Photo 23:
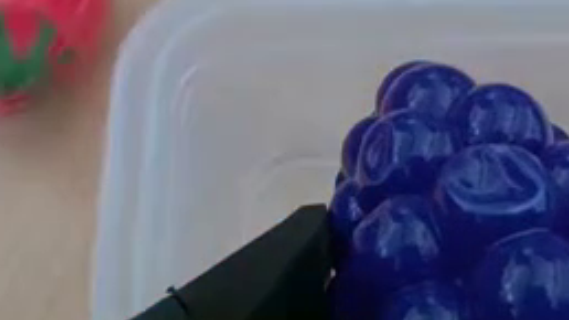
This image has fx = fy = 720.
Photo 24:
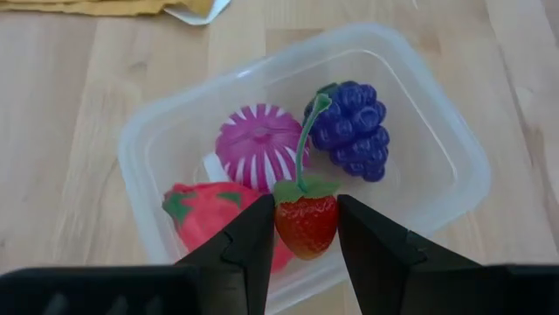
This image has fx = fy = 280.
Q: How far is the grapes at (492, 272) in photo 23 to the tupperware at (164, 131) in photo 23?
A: about 81 mm
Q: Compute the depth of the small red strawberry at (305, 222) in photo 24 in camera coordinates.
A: about 96 mm
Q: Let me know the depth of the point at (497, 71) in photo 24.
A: about 222 mm
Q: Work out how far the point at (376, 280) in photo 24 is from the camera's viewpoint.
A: about 72 mm
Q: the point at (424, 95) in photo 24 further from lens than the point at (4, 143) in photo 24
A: no
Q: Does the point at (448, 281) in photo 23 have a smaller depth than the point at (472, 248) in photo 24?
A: yes
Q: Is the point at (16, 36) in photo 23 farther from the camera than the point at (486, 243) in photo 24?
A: no
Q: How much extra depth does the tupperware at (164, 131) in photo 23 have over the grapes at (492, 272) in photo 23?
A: about 66 mm
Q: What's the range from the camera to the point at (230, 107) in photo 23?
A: about 164 mm
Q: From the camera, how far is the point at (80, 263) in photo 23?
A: about 177 mm
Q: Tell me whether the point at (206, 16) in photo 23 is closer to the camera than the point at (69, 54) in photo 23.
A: yes
